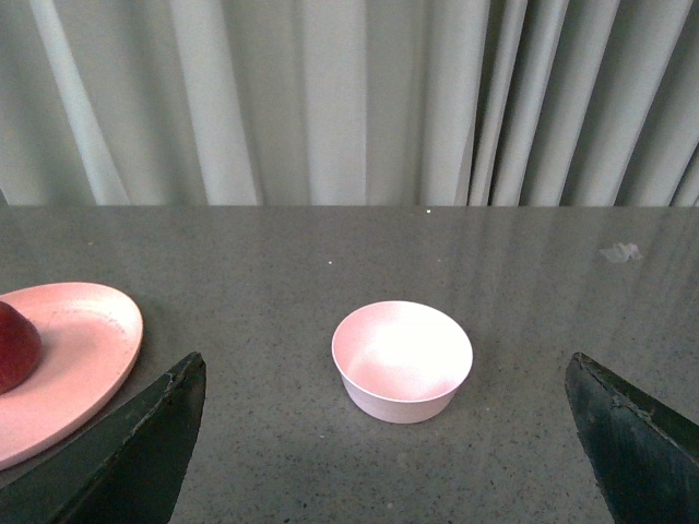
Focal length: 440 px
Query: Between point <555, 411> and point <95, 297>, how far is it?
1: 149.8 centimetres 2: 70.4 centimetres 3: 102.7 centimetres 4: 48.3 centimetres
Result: 4
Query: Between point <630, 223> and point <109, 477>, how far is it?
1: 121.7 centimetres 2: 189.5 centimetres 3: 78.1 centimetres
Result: 3
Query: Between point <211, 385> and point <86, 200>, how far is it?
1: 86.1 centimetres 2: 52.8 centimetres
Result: 2
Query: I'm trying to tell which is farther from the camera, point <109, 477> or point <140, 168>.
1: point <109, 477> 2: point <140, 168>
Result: 2
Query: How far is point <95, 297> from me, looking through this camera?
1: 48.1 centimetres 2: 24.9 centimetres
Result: 1
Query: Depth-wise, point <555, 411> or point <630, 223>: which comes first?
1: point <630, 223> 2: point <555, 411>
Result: 2
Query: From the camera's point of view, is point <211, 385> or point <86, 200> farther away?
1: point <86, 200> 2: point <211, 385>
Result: 1
